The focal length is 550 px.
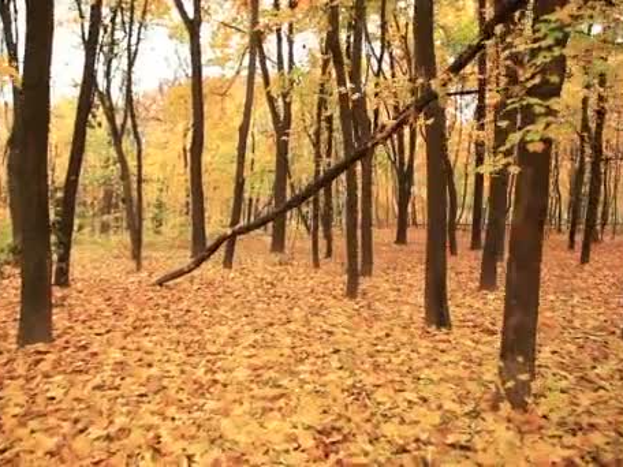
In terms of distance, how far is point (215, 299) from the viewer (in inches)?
429

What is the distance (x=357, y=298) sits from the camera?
11.3m

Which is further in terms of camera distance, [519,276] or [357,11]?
[357,11]

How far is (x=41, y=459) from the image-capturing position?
4.61 metres

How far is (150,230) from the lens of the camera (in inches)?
1216

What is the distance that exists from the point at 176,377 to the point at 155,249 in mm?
20528

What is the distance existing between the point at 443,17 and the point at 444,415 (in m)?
17.4

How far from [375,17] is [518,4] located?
45.2ft

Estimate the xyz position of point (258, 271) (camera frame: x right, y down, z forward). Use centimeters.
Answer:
(-146, 104, 1521)

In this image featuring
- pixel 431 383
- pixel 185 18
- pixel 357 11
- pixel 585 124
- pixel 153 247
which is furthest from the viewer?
pixel 153 247

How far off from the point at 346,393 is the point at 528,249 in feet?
7.86

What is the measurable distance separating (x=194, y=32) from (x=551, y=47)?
11.0 m

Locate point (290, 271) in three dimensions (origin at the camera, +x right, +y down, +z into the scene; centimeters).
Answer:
(-59, 104, 1525)

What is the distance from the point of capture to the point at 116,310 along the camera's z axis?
9647 millimetres

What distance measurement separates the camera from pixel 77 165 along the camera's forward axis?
491 inches

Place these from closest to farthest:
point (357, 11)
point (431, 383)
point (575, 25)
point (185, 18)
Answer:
point (575, 25)
point (431, 383)
point (357, 11)
point (185, 18)

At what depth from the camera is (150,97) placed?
144ft

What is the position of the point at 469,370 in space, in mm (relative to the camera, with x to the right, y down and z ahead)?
(1880, 1636, 6557)

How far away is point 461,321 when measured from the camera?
925 cm

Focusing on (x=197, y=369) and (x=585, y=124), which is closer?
(x=197, y=369)

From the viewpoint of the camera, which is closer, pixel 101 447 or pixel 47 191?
pixel 101 447

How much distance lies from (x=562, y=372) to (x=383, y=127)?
3.53 meters

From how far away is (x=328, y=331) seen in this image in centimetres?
851
